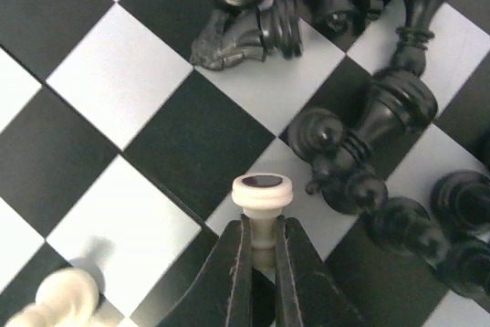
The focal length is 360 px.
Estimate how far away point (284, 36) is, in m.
0.090
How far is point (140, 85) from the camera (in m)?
0.104
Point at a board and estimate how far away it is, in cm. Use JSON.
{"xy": [106, 147], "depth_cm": 10.2}
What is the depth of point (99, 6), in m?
0.107
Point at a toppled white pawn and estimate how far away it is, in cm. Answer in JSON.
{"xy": [262, 193], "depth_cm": 8.5}
